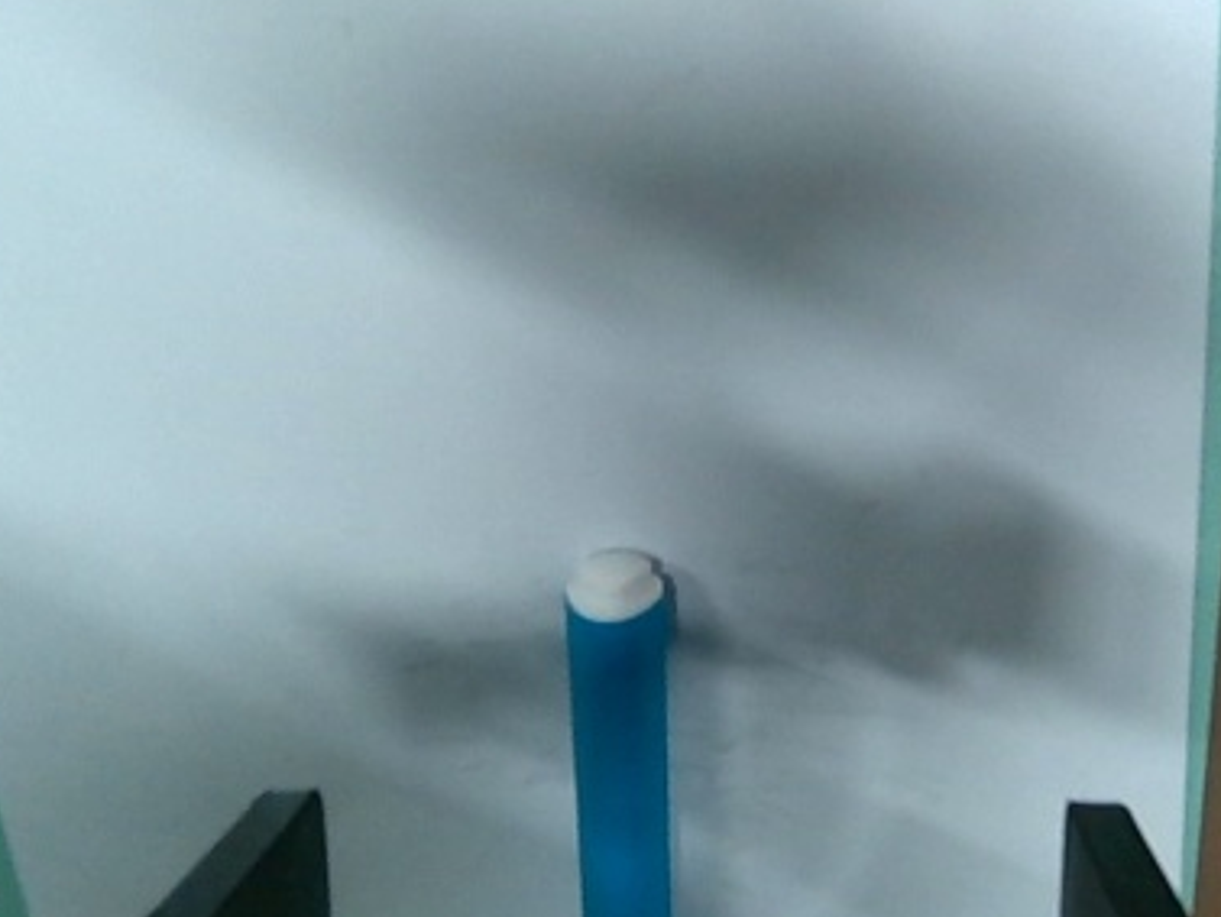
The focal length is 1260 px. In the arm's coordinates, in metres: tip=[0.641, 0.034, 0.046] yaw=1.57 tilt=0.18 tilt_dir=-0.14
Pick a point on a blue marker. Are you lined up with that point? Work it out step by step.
Blue marker: at (620, 597)
Spot straight below the gripper: (727, 648)
Gap right in the picture ≈ -0.016 m
Gap up in the picture ≈ 0.014 m
Picture right, in the arm's axes = (cos(yaw), sin(yaw)) = (cos(1.57), sin(1.57)) = (0.001, 1.000)
Picture up, in the arm's axes = (-sin(yaw), cos(yaw)) = (-1.000, 0.001)
Move = gap right × picture right + gap up × picture up = -0.016 × (0.001, 1.000) + 0.014 × (-1.000, 0.001) = (-0.014, -0.016) m
New position = tip + move = (0.641, 0.034) + (-0.014, -0.016) = (0.627, 0.018) m
Distance to move = √((-0.014)² + (-0.016)²) = 0.021 m
Lined up (within 0.02 m)? 0.021 ≥ 0.02, so no
